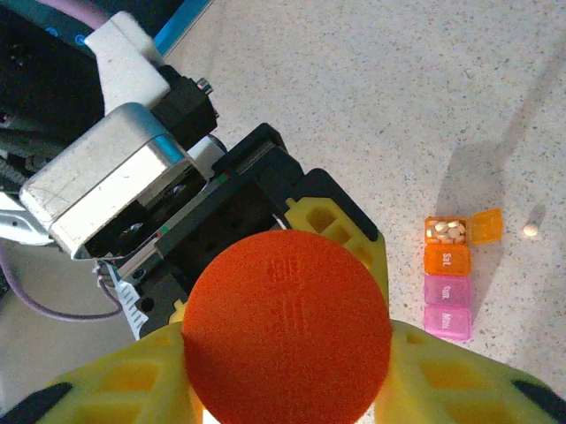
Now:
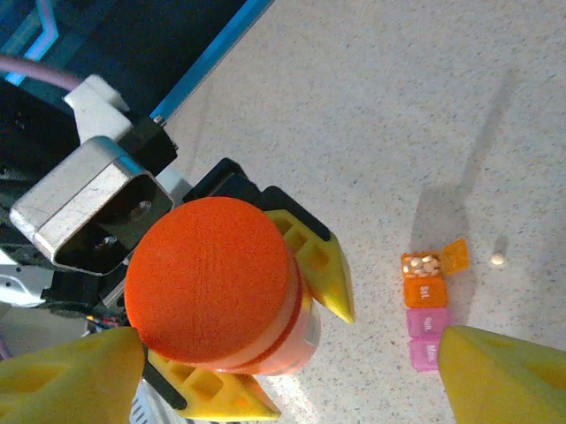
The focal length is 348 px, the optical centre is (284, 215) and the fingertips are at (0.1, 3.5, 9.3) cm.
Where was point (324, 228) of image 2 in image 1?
[371, 225]
